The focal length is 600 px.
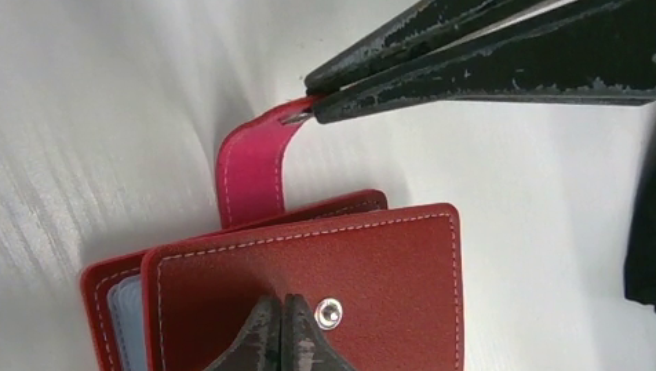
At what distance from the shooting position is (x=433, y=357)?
0.19 meters

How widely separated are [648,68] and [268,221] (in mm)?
106

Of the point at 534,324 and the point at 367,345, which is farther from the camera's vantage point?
the point at 534,324

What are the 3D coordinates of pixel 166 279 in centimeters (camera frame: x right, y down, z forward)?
(-3.8, 2.2, 13.4)

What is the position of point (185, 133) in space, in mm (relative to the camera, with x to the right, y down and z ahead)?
(-38, -14, 159)

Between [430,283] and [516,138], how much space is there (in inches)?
3.88

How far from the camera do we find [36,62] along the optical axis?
0.14 meters

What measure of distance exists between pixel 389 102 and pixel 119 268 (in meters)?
0.08

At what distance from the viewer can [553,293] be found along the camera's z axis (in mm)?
278

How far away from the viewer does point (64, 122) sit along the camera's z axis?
0.455ft

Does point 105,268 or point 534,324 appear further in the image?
point 534,324

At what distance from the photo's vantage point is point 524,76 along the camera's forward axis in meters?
0.10

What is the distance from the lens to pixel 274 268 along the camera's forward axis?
154 mm

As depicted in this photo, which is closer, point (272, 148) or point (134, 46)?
point (134, 46)

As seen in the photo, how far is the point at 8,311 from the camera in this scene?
5.07 inches

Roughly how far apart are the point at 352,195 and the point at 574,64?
10.5cm

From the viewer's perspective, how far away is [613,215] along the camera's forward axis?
315 millimetres

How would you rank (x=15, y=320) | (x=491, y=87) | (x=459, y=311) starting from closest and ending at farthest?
(x=491, y=87), (x=15, y=320), (x=459, y=311)

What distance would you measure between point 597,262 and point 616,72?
0.24 meters

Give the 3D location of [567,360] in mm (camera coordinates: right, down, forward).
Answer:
(114, 84, 285)

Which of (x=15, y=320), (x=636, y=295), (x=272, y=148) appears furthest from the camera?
(x=636, y=295)

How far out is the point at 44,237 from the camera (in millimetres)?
135

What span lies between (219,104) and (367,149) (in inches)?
2.25
